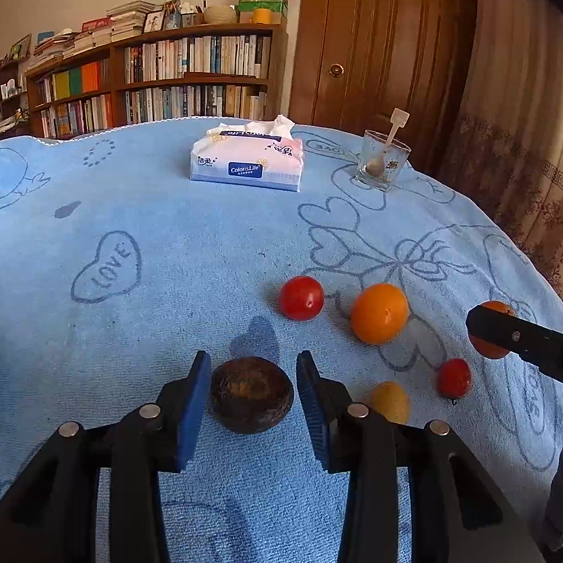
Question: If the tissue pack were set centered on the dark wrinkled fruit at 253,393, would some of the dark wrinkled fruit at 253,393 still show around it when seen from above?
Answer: no

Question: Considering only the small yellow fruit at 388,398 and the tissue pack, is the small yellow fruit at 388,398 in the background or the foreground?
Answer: the foreground

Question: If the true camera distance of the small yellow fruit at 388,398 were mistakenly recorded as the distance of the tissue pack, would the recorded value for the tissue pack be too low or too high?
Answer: too low

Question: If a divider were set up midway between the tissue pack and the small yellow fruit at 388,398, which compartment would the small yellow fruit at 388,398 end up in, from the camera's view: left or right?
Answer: right

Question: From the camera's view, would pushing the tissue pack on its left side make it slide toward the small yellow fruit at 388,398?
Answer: yes

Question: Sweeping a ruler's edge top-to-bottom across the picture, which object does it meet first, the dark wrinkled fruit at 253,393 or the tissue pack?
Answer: the tissue pack

